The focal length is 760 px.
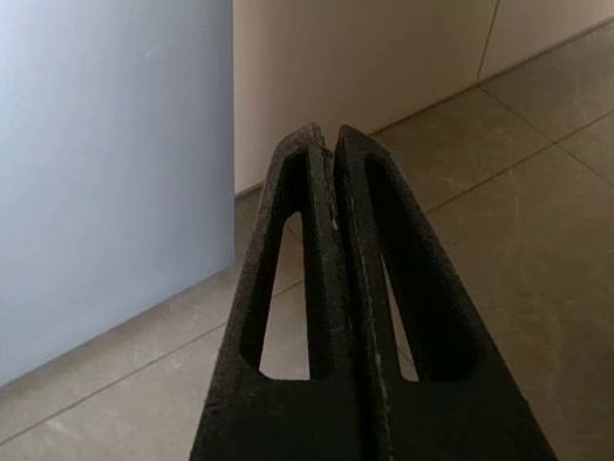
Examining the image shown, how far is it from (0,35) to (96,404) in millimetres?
591

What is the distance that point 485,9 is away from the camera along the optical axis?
141.3cm

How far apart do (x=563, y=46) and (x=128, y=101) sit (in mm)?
1207

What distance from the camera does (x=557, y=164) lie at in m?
1.512

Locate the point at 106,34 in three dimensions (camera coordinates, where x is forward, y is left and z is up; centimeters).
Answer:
(83.9, 22.9, 22.2)

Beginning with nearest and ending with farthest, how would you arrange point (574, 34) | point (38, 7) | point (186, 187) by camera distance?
point (38, 7) < point (186, 187) < point (574, 34)

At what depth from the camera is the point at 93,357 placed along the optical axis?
1179mm

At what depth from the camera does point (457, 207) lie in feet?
4.677

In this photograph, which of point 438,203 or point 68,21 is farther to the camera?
point 438,203

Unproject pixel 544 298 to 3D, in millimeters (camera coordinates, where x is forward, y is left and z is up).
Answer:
(1299, -392, -111)

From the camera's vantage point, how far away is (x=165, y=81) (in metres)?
0.937

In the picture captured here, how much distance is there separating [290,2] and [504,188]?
59.5 centimetres

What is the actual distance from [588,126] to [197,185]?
90.4cm

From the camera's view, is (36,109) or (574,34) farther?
(574,34)

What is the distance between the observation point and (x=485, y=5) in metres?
1.408

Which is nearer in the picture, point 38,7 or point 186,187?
point 38,7

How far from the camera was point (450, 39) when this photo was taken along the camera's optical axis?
4.603 ft

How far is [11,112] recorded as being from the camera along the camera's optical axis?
82.3cm

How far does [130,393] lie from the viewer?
3.768 feet

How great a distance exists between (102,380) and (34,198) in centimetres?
35.6

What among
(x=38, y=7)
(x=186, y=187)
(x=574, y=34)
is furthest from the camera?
(x=574, y=34)

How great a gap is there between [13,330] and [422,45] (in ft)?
2.734

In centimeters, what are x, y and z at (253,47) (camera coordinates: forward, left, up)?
(110.6, 8.0, 27.0)
